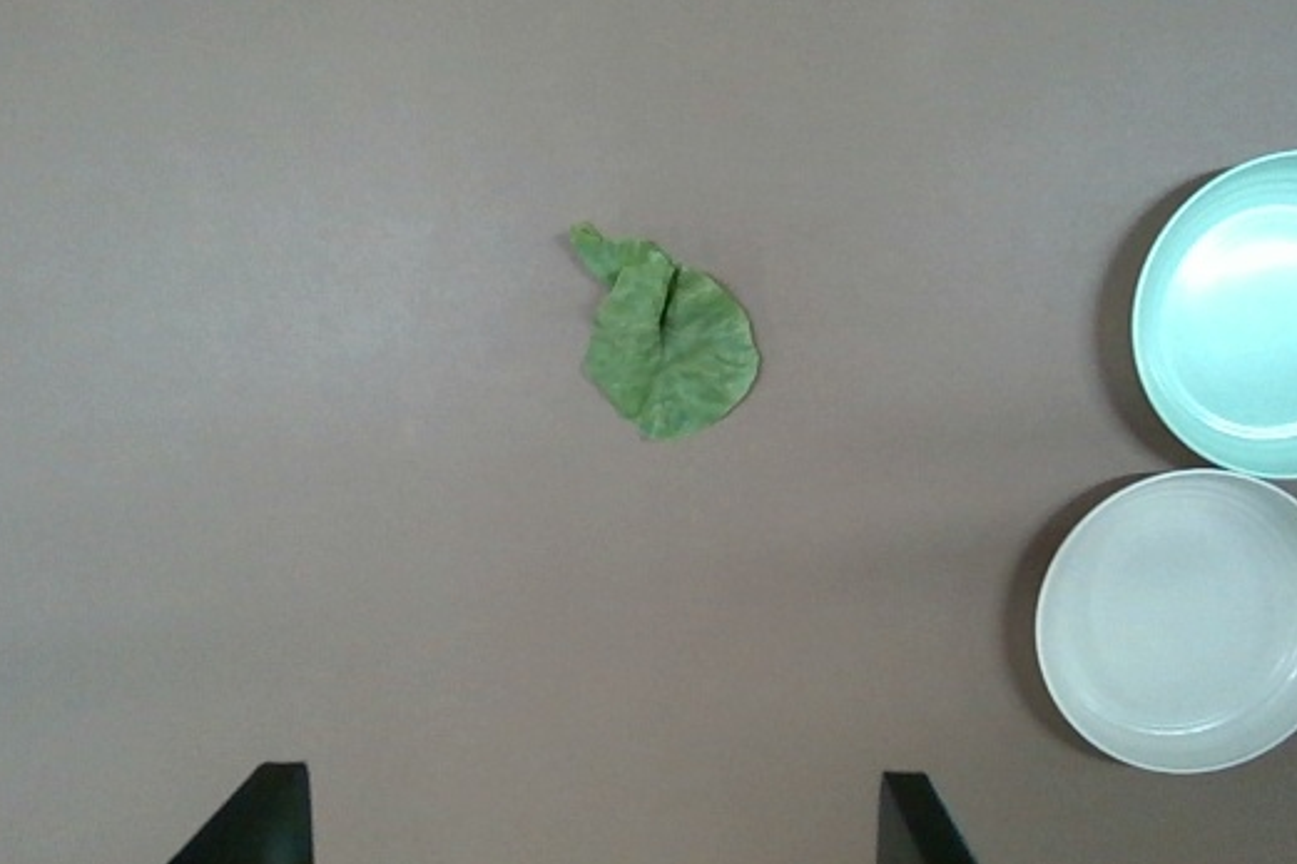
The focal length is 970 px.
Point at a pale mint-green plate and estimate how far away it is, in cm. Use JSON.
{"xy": [1288, 317], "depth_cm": 60.1}
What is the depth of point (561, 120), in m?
0.60
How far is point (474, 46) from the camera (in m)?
0.59
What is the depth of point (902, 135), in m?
0.60
